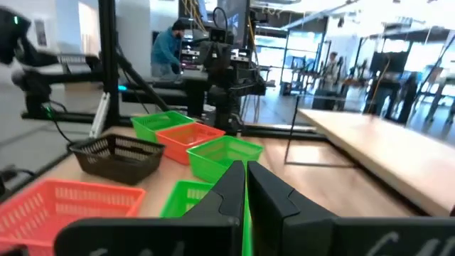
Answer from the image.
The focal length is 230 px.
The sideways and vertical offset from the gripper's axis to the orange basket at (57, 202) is 25.6 centimeters left and 16.1 centimeters down.
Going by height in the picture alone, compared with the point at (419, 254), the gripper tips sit higher.
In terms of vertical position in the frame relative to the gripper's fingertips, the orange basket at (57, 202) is further down.
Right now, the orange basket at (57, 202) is 35.1 centimeters from the gripper tips.
